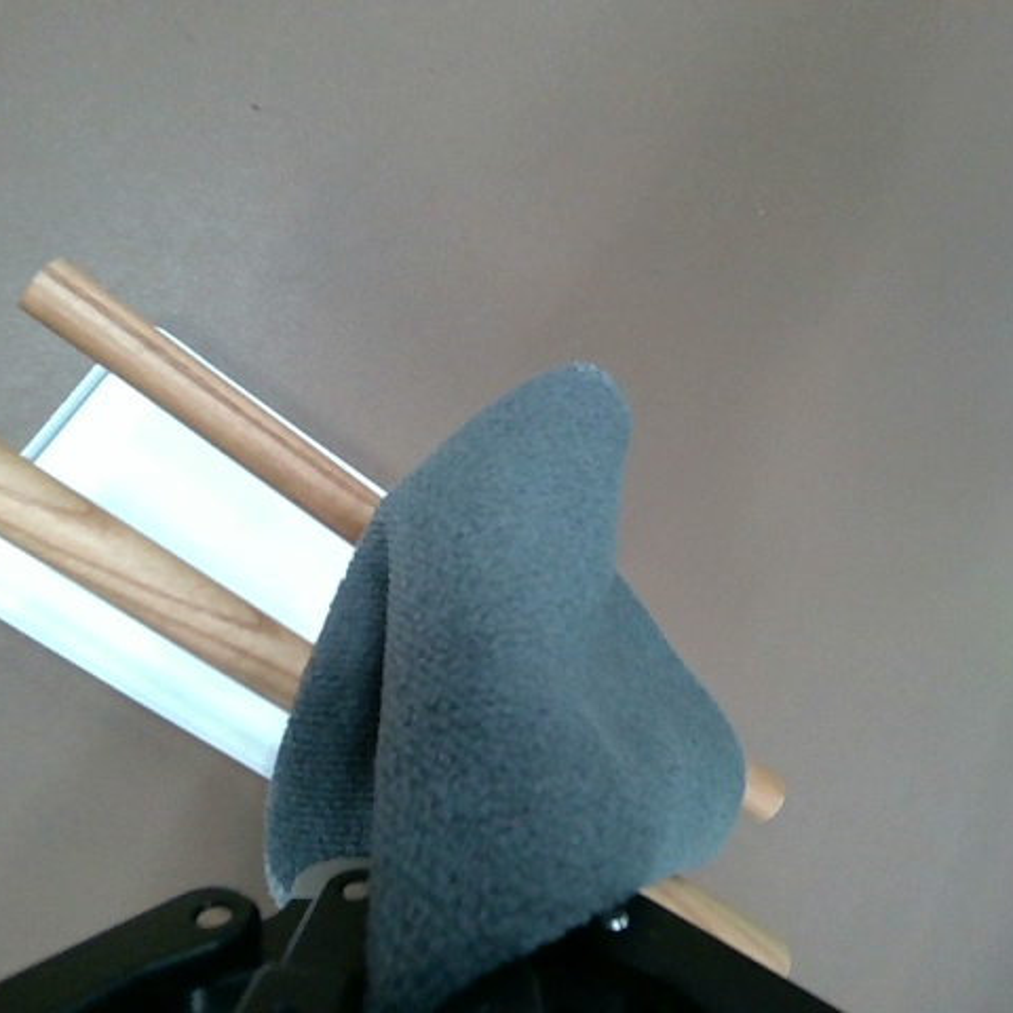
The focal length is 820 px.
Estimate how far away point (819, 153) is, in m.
0.394
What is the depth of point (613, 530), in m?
0.147
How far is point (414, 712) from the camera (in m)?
0.123
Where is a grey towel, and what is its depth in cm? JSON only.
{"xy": [503, 737], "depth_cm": 11.7}
